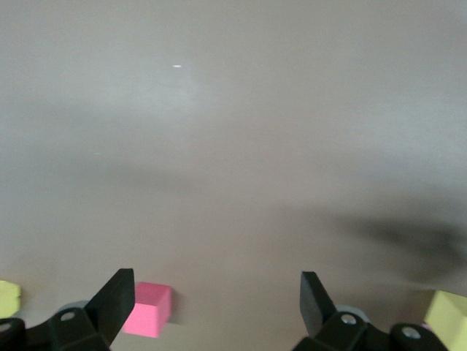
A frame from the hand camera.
Operator: As seen from the camera, a string stretched from the yellow block at (x=446, y=314) to the gripper would run in which direction, right or left?
Robot: left
Operator: Would shifting the pink block at (x=149, y=314) to the right, in the camera's view, reduce its clearance from the yellow block at (x=446, y=314)?
Robot: yes
Operator: If the gripper sweeps from the far right of the camera view to the far left, does it pass the pink block at (x=149, y=314) after or before passing its current position?
Robot: after
